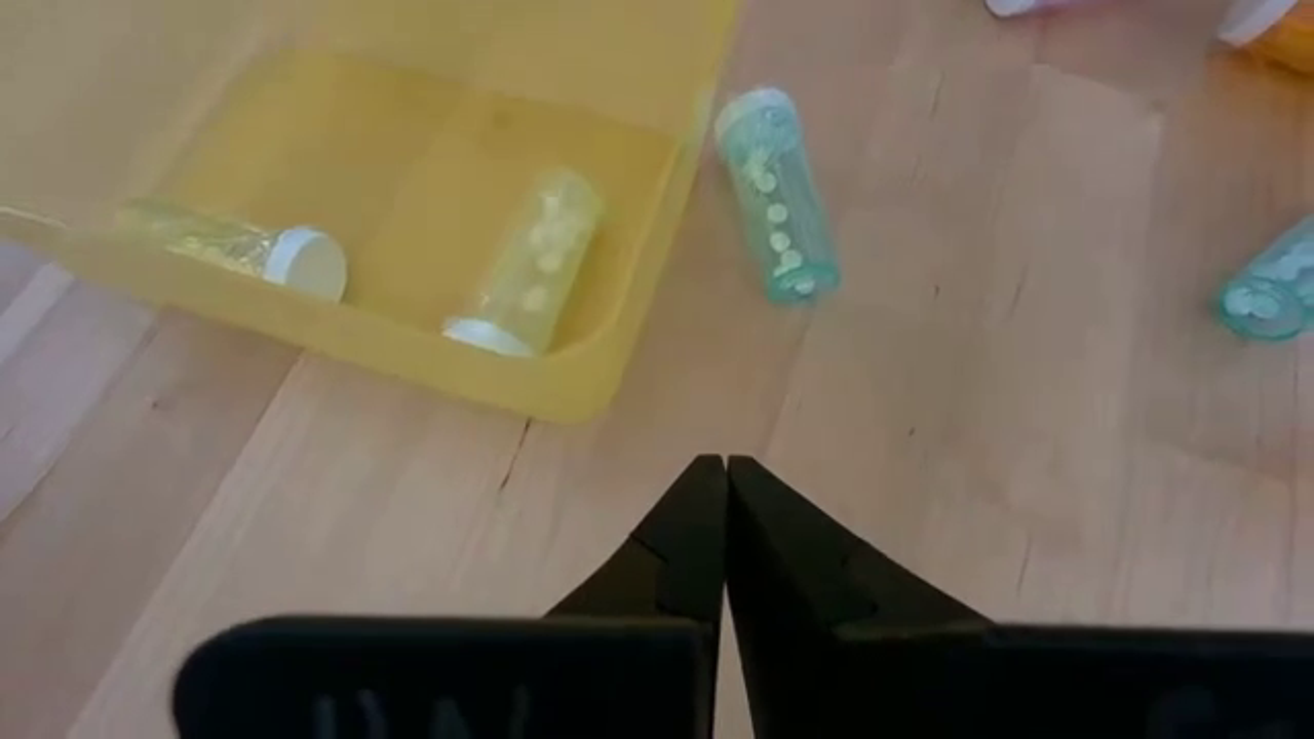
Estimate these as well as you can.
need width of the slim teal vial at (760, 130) 1.0 in.
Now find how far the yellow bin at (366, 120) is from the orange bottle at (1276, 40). 12.8 in.
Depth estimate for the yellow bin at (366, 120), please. 9.3 in.
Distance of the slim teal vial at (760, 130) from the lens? 8.4 in.
